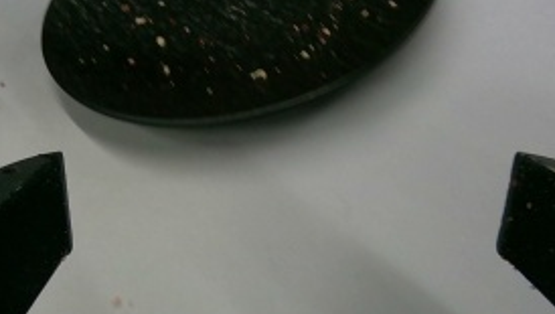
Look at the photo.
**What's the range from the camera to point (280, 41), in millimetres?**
208 mm

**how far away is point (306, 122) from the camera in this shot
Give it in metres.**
0.191 m

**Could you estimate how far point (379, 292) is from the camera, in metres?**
0.147 m

